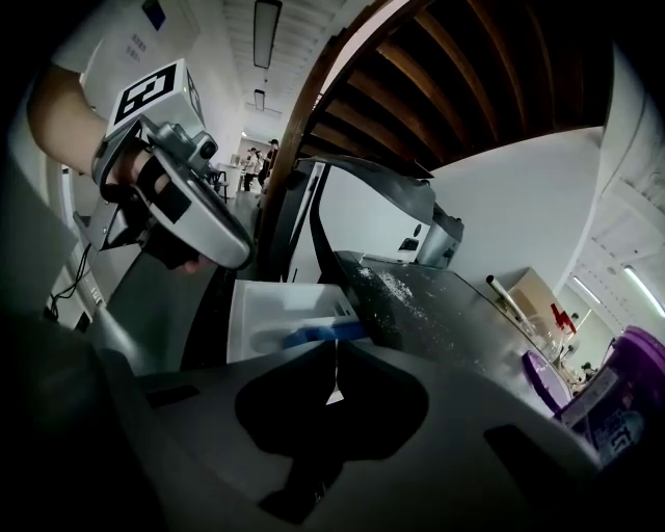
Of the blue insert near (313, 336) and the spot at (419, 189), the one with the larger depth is the spot at (419, 189).
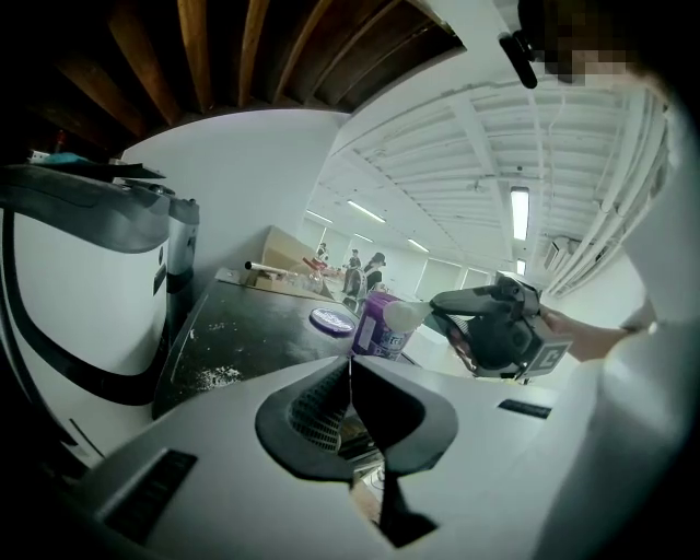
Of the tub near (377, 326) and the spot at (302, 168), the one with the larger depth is the spot at (302, 168).
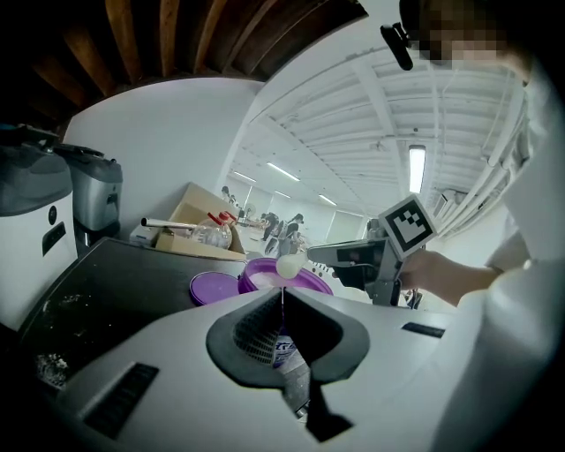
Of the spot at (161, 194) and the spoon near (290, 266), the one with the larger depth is the spot at (161, 194).
